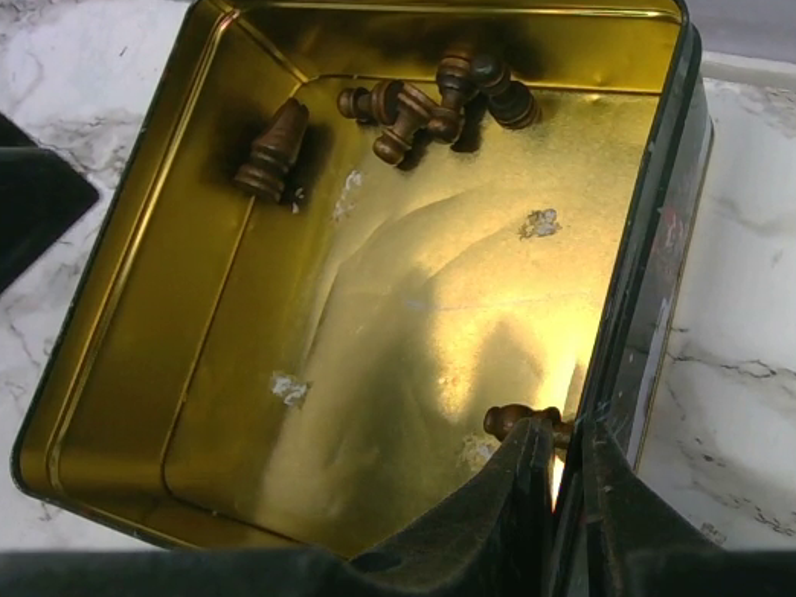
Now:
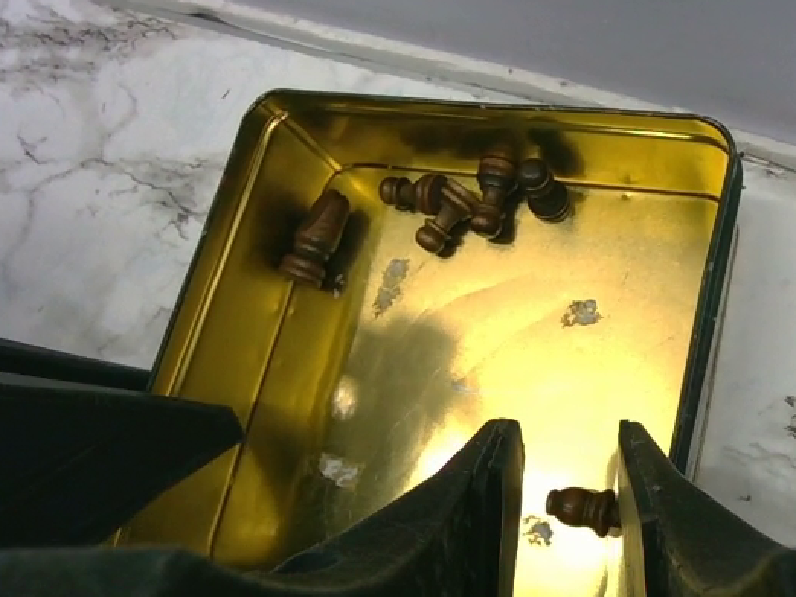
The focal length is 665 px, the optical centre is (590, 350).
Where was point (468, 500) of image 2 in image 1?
on the gripper
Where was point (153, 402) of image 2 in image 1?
moved
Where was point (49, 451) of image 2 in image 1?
out of view
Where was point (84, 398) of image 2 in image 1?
moved
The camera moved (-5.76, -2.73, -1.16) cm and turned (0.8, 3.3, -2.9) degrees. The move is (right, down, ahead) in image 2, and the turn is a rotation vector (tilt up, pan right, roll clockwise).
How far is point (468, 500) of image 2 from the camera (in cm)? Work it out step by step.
Same point in image 1: it moves with the camera, so can't triangulate
Estimated depth ≈ 9.7 cm
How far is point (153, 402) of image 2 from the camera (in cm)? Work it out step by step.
Same point in image 1: it moved, so can't triangulate
Estimated depth ≈ 18.9 cm
